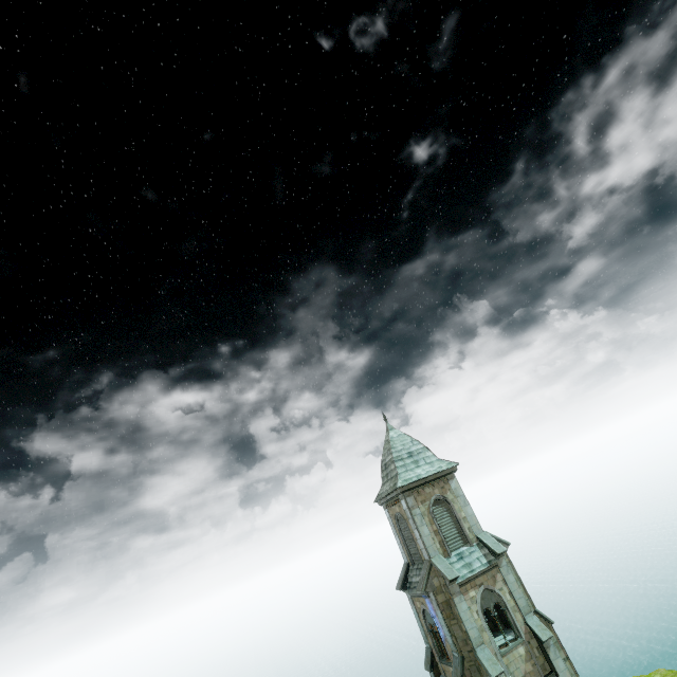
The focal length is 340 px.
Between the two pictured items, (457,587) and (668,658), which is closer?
(457,587)

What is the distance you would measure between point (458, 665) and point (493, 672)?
80.6 inches

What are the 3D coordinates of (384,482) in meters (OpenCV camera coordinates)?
(4.00, 12.54, 29.39)

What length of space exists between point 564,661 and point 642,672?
94467mm

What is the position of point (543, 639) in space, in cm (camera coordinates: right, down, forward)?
(1255, 1845, 2075)

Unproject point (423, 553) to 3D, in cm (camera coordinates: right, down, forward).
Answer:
(607, 1534, 2412)

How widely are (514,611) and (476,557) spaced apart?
11.4ft

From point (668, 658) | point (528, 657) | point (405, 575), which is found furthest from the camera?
point (668, 658)

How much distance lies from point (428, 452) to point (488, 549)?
7645 mm

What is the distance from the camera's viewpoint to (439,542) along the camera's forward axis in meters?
24.1

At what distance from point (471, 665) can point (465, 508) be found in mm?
8863

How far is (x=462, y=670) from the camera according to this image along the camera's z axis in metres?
20.3

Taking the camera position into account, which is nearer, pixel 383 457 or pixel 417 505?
pixel 417 505

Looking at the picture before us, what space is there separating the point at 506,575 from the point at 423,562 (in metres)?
5.44

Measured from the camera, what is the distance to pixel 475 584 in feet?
73.4

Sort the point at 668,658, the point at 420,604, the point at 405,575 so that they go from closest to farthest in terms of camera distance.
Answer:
the point at 420,604 < the point at 405,575 < the point at 668,658

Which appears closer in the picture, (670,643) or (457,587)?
(457,587)

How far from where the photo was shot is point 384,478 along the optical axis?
29.5 m

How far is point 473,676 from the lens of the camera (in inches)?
797

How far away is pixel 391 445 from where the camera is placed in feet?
94.3

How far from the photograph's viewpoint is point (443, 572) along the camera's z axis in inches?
872

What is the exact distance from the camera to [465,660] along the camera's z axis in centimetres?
2064

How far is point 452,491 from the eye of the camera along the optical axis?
86.6 feet
